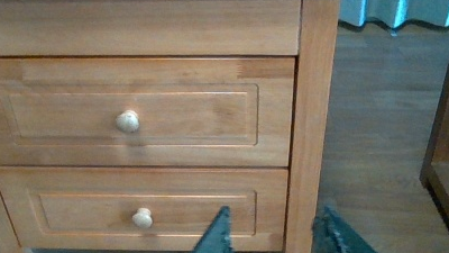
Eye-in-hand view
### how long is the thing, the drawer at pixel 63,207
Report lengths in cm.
36.5 centimetres

